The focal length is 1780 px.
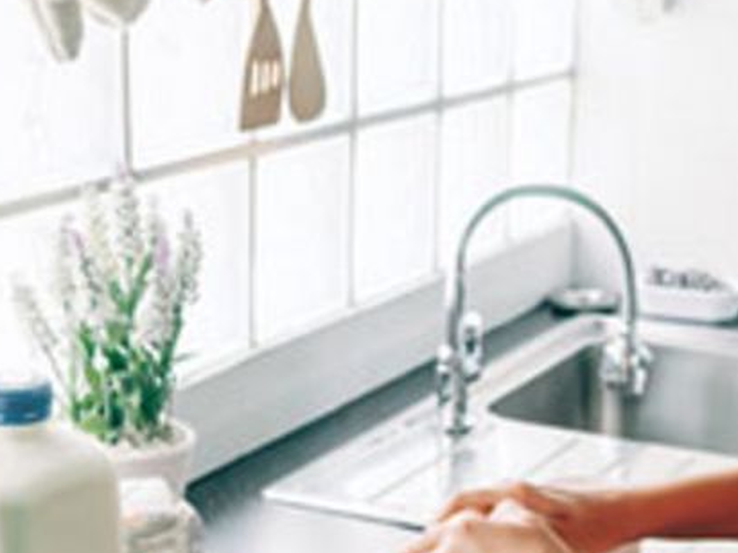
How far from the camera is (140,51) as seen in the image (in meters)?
1.77

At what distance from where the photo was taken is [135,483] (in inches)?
50.5

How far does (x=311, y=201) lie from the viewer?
2.13 meters

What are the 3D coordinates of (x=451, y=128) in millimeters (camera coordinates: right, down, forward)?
(112, -202, 2438)

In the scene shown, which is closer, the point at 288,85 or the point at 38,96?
the point at 38,96

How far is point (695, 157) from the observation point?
8.81 feet

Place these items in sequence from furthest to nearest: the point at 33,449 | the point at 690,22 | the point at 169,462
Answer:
the point at 690,22
the point at 169,462
the point at 33,449

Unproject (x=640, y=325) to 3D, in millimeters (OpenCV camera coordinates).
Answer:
(387, 71, 2556)

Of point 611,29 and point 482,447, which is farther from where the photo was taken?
point 611,29

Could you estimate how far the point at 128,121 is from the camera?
173 cm

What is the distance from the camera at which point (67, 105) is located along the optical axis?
1681 millimetres

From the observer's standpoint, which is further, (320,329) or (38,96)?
(320,329)

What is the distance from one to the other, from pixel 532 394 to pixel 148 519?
3.81 feet

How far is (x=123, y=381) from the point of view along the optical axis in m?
1.54

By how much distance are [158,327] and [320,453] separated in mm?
457

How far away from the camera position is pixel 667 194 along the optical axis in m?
2.72

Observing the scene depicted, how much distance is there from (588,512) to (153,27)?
814 mm

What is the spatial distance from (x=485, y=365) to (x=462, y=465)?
370mm

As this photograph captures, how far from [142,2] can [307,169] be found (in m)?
0.59

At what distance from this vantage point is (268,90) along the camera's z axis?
6.17ft

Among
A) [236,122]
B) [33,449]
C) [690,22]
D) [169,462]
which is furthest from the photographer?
[690,22]

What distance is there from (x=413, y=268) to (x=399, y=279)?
39 mm

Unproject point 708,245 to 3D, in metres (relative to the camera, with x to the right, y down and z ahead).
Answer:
(0.51, -0.05, 2.70)
